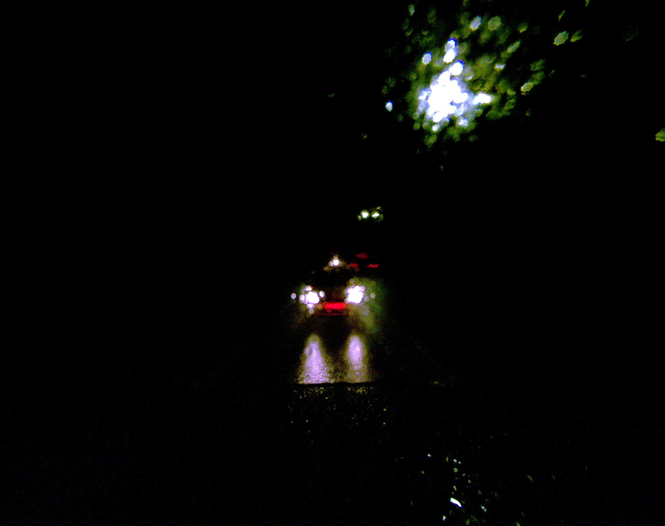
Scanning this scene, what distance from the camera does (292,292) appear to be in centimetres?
1453

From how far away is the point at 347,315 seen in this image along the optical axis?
19.9 feet

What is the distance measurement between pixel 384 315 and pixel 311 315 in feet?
8.51

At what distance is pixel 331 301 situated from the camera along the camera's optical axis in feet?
20.3

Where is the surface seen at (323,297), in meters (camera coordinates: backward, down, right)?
(-6.20, 0.83, -0.27)

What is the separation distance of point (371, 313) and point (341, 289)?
1626 millimetres

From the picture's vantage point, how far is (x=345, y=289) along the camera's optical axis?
6569 mm

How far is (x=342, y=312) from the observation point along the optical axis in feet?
19.9

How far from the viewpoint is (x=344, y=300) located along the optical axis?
244 inches

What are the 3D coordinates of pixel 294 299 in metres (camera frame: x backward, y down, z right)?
(-11.30, 1.65, -1.93)

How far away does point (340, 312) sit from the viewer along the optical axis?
239 inches

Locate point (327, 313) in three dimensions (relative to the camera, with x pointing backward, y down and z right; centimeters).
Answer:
(-606, 125, -17)

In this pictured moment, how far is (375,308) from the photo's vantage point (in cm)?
859

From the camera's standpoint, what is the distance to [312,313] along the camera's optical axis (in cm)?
614
